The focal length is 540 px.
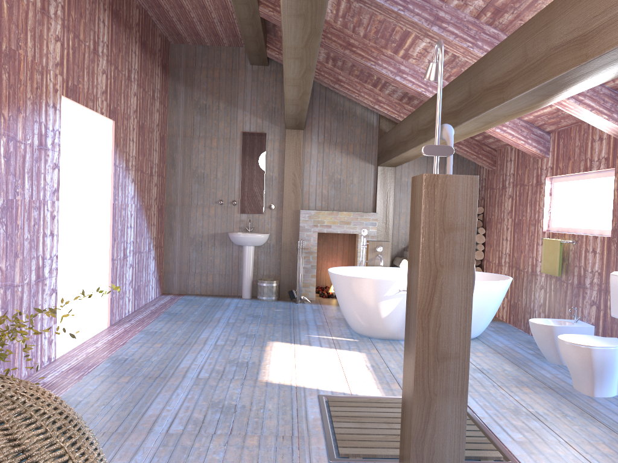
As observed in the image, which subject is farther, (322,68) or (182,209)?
(182,209)

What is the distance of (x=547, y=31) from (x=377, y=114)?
521 centimetres

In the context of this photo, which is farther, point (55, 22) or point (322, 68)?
point (322, 68)

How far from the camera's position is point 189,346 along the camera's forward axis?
492 cm

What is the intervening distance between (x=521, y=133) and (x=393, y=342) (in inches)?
102

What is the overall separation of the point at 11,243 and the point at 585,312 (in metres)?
4.75

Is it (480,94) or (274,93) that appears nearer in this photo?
(480,94)

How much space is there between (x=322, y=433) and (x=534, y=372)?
90.9 inches

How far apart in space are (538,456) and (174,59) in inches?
271

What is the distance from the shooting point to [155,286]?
292 inches

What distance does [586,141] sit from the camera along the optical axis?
4.96 m

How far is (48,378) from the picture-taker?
389 centimetres

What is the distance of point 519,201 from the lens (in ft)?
21.1

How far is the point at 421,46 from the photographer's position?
5106 mm

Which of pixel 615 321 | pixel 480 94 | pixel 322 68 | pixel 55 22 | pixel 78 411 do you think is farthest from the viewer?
pixel 322 68

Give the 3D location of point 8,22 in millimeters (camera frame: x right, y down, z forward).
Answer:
(-1961, -1367, 3489)

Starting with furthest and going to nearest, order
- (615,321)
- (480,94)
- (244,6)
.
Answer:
1. (244,6)
2. (615,321)
3. (480,94)

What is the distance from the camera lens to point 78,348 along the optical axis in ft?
15.5

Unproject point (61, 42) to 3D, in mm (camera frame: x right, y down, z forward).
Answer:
(-1974, -1507, 4264)

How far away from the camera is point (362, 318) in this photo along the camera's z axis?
5.41 meters

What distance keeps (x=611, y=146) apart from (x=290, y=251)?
4.43 metres

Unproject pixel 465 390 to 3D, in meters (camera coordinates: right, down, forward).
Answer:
(0.73, 0.74, 2.49)

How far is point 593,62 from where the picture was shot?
234 cm
